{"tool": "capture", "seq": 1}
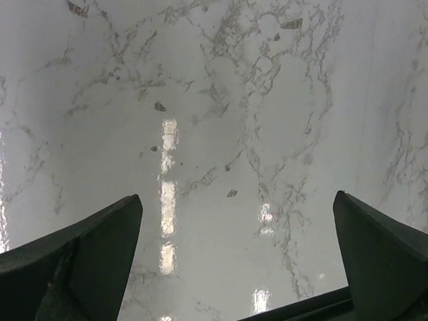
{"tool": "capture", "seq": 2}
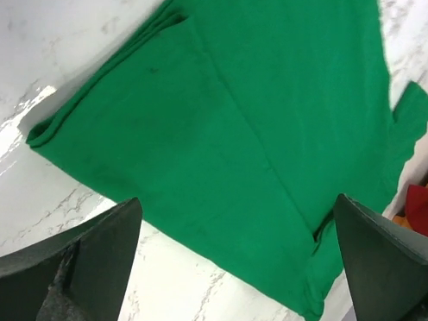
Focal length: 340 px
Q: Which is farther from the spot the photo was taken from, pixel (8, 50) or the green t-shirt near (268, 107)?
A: the green t-shirt near (268, 107)
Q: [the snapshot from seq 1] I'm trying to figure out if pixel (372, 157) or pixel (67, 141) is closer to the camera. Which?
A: pixel (67, 141)
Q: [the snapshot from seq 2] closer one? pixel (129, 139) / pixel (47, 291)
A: pixel (47, 291)
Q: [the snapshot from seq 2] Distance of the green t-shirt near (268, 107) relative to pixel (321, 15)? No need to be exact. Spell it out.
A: ten centimetres
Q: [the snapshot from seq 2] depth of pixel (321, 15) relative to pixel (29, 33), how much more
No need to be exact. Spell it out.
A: twelve centimetres
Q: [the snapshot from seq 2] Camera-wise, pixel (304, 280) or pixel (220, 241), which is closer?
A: pixel (220, 241)
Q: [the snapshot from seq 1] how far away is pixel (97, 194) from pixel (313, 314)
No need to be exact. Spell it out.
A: thirty centimetres
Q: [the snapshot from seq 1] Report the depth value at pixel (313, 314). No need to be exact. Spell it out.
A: forty centimetres
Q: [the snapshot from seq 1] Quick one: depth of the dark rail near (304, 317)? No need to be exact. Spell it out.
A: forty centimetres
